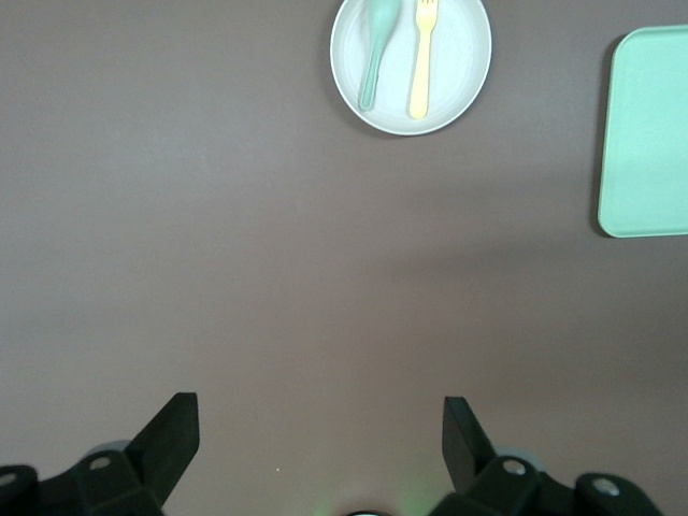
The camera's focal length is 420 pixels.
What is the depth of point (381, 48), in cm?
52.4
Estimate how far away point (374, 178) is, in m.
0.567
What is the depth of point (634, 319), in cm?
61.3
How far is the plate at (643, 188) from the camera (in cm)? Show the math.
Real size ≈ 26.8 cm
Opposite edges: (643, 28), (643, 235)
Size in the image = 235 − 28 = 207 px
Depth = focal length × real size ÷ size in the image = 420 × 26.8 ÷ 207 = 54.4 cm
